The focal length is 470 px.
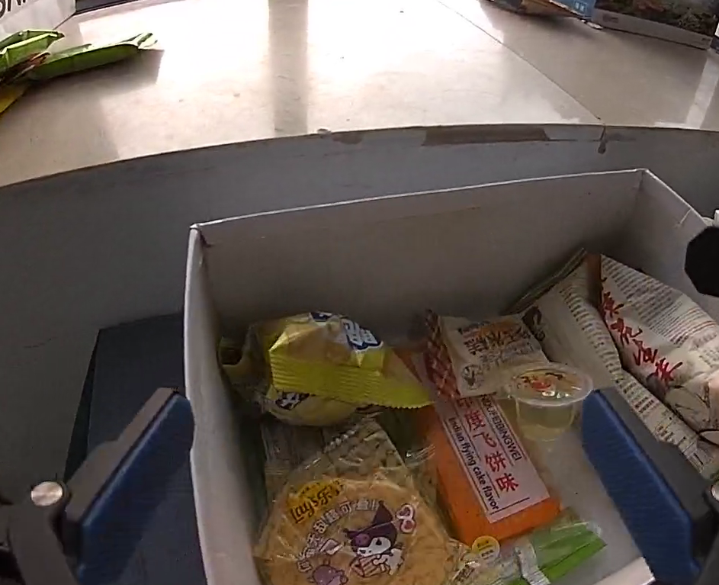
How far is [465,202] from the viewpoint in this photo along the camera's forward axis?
246 millimetres

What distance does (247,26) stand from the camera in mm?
422

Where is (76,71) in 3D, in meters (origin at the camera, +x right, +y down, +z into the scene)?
(-0.271, -0.199, 0.346)

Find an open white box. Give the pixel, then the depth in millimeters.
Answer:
(422, 217), 245 millimeters

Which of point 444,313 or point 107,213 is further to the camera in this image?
point 444,313

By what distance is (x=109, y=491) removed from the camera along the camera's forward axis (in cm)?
7.3

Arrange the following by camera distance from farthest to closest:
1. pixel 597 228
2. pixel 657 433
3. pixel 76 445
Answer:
pixel 76 445 → pixel 597 228 → pixel 657 433

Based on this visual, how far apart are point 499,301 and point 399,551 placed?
0.18 metres

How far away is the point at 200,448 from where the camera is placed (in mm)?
142

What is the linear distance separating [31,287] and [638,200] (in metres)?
0.43

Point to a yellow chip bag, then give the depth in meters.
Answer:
(323, 370), 0.208 meters

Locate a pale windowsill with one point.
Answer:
(369,65)

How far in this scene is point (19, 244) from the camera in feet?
0.83

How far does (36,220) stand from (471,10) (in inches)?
20.98

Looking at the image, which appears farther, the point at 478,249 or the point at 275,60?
the point at 275,60

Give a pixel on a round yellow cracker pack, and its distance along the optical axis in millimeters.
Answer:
[354,560], 170 millimeters

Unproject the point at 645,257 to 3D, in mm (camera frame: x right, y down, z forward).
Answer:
(200, -22, 285)

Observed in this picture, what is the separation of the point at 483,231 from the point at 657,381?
13.4cm

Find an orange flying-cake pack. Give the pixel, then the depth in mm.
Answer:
(491, 469), 223 mm

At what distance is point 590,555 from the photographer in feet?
0.67

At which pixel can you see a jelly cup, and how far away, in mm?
(548, 400), 237 mm

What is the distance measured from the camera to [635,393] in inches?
8.67

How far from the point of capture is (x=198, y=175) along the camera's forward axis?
0.839 feet
